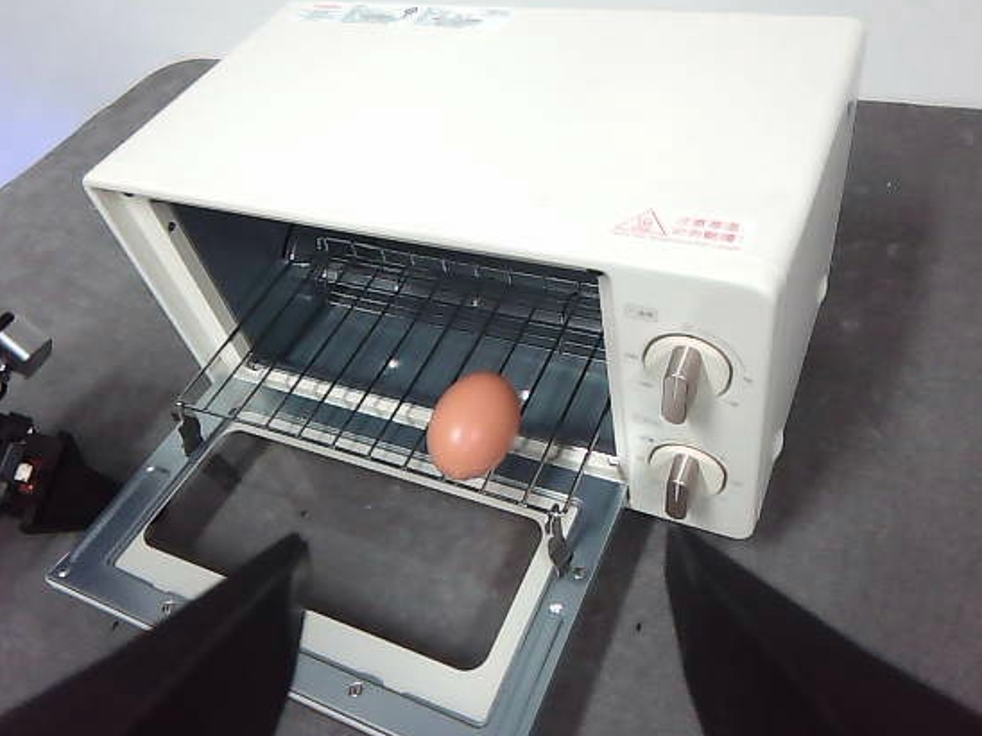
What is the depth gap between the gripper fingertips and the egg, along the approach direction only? The forward offset of the egg from the gripper's fingertips along the tool axis is 26.2 cm.
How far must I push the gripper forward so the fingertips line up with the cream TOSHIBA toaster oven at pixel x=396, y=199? Counting only the direction the gripper points, the cream TOSHIBA toaster oven is ahead of the jaw tips by 26.1 cm.
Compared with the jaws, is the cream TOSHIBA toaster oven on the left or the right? To center on the cream TOSHIBA toaster oven, the arm must translate left.
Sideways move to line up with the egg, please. For the fingers to line up with the egg, the hand should shift 0.6 cm left.
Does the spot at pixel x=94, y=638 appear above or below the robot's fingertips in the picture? In the picture, the spot at pixel x=94, y=638 is below the robot's fingertips.
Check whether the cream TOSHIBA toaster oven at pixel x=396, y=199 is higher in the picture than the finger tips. Yes.
